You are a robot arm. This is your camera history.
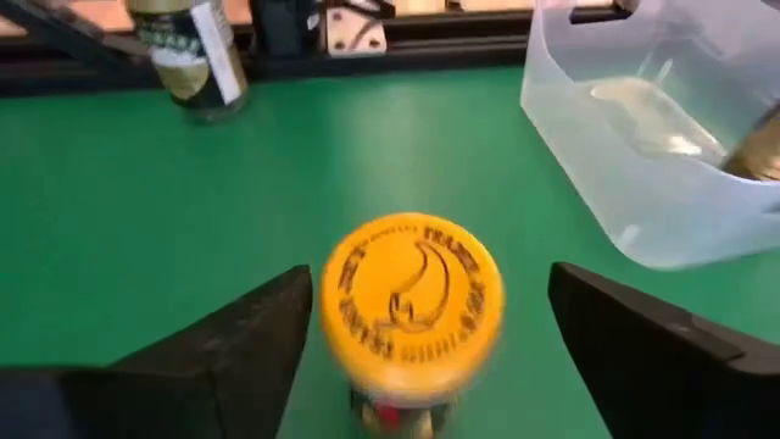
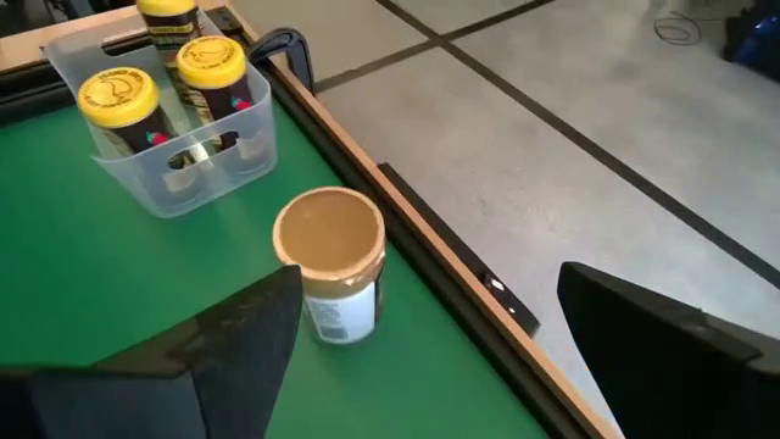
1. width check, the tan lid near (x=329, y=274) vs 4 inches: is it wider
nope
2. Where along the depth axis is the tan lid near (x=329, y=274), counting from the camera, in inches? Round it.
8 inches
